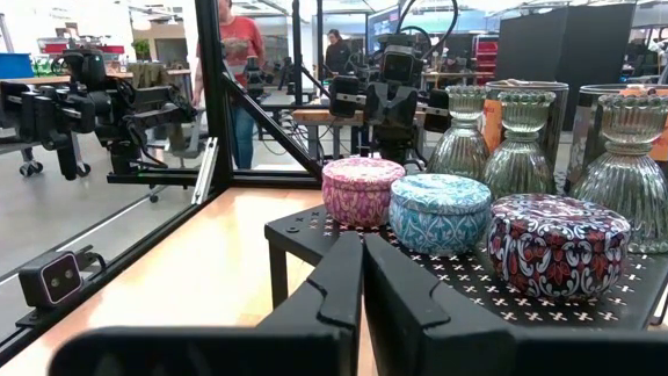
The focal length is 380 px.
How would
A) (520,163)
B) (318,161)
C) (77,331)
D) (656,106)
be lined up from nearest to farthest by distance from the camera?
(656,106) < (520,163) < (77,331) < (318,161)

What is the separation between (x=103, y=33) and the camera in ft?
12.25

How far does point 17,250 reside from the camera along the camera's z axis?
2167 mm

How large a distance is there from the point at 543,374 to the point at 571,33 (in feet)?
8.82

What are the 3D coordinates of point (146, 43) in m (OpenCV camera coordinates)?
(-1.914, -1.476, 3.762)

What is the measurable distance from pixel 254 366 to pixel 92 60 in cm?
84.5

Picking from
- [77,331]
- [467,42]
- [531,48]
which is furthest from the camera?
[467,42]

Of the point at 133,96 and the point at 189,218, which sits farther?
the point at 133,96

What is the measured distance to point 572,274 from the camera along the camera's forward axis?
0.16 metres

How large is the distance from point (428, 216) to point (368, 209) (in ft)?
0.18

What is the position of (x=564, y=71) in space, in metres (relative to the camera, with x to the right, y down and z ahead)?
(1.368, -0.693, 2.215)

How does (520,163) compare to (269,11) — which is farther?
(269,11)

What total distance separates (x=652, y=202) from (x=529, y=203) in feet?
0.33

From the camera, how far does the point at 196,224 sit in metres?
0.62

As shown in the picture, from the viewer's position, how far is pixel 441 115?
1.824 ft

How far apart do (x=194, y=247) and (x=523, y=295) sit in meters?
0.46

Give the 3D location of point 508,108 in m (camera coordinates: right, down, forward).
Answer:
(0.128, -0.058, 0.274)

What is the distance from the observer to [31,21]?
339.4 cm

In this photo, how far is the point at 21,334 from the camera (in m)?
0.35

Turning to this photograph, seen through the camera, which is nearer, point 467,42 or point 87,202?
point 87,202

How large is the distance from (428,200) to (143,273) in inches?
16.04

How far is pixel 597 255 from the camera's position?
160mm

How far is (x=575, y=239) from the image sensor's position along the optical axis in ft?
0.53
